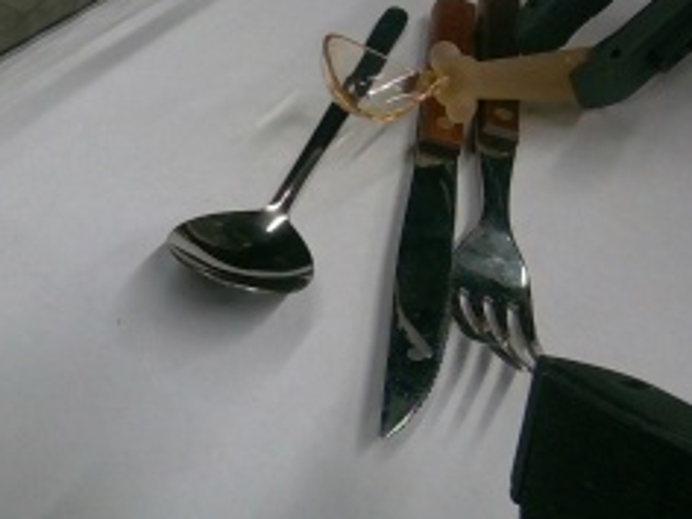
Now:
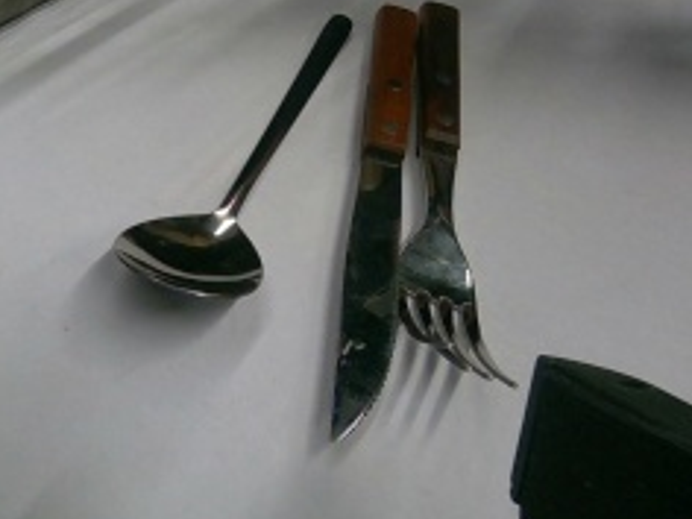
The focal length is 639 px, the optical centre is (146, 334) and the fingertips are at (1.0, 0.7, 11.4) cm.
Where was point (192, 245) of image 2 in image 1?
[243, 240]
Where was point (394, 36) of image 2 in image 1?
[451, 29]
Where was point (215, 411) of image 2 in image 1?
[264, 405]
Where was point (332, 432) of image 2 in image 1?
[381, 428]
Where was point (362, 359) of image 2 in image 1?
[411, 357]
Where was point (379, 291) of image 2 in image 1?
[431, 289]
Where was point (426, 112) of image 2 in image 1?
[483, 107]
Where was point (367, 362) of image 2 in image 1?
[417, 360]
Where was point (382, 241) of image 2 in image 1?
[435, 239]
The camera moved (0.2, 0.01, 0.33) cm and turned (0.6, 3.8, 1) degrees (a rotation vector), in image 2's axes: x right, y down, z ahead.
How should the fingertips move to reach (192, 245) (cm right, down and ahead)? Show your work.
Same point in image 1: (243, 240)
Lens distortion: small
With the camera's turn undone = (243, 240) rotated by (-0.6, -3.8, -1) degrees = (198, 246)
Disparity in x = 198 - 192 = 6 px, too small to triangulate
Estimated depth ≈ 15.9 cm
Right of the camera = (x - centre x) · depth / focal length = (192 - 146) · 15.9 / 639 = 1.1 cm
Down from the camera = (y - centre y) · depth / focal length = (245 - 334) · 15.9 / 639 = -2.2 cm
Offset = (right, down, depth) - fingertips = (1.1, -2.2, 15.9) - (1.0, 0.7, 11.4) = (0.1, -2.9, 4.5) cm
If I closed now, would that point be between the fingertips? no
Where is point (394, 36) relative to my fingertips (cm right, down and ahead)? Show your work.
Same point in image 1: (451, 29)
Lens distortion: small
With the camera's turn undone = (451, 29) rotated by (-0.6, -3.8, -1) degrees = (394, 41)
Disparity in y = 41 - 36 = 5 px, too small to triangulate
Estimated depth ≈ 24.0 cm
Right of the camera = (x - centre x) · depth / focal length = (394 - 146) · 24.0 / 639 = 9.3 cm
Down from the camera = (y - centre y) · depth / focal length = (36 - 334) · 24.0 / 639 = -11.2 cm
Offset = (right, down, depth) - fingertips = (9.3, -11.2, 24.0) - (1.0, 0.7, 11.4) = (8.3, -11.9, 12.6) cm
If I closed now, would that point be between the fingertips? no
